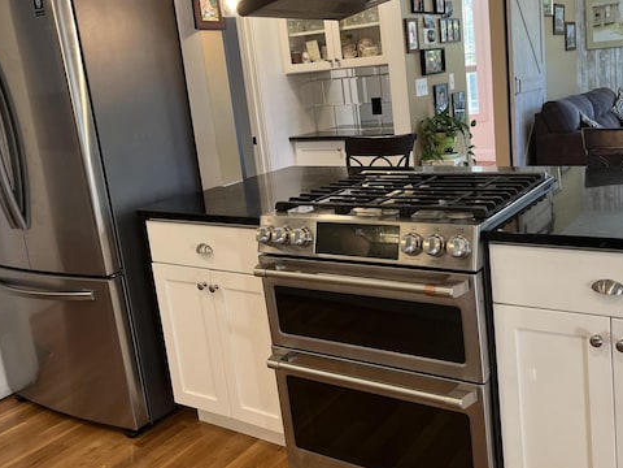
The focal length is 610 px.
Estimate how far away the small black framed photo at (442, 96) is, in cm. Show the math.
Edge pixels: (440, 83), (442, 114)
True size ≈ 23.6 cm
Apparent size = √((442 - 440)² + (114 - 83)²) = 31 px
Distance from the camera = focal length × true size / apparent size = 610 × 23.6 / 31 = 464.4 cm
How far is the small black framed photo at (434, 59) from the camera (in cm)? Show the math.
Edge pixels: (432, 47), (432, 75)
True size ≈ 20.7 cm
Apparent size = 75 - 47 = 28 px
Distance from the camera = focal length × true size / apparent size = 610 × 20.7 / 28 = 451.0 cm
